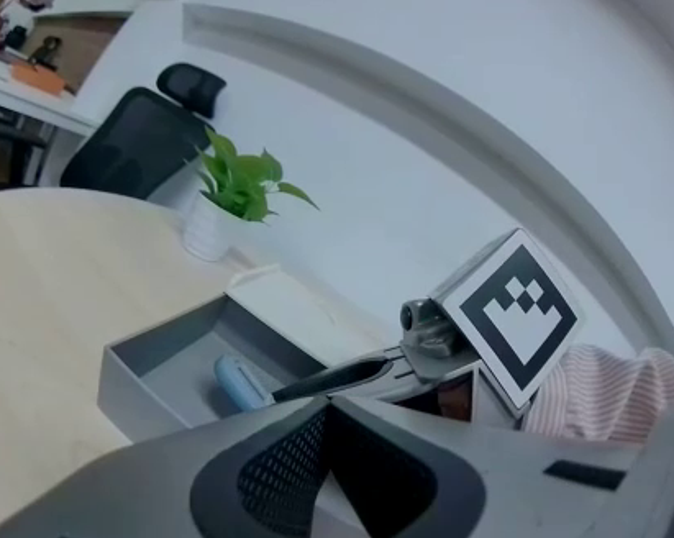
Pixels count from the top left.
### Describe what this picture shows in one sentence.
A gripper is in front of a light wooden table with an open grey box holding a blue-handled object, a potted plant, a black and white patterned marker and a striped cloth, with a black office chair behind.

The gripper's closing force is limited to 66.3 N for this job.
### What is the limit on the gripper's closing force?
The gripper's closing force is limited to 66.3 N.

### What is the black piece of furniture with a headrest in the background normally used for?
Sitting on

### Find the real distance, not the image one, between the surface at (371, 130) and the box at (145, 374).
About 96.3 cm

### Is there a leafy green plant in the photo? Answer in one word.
Yes

### If I'm looking through this camera, how far away is the box at (145, 374)?
About 14.6 cm

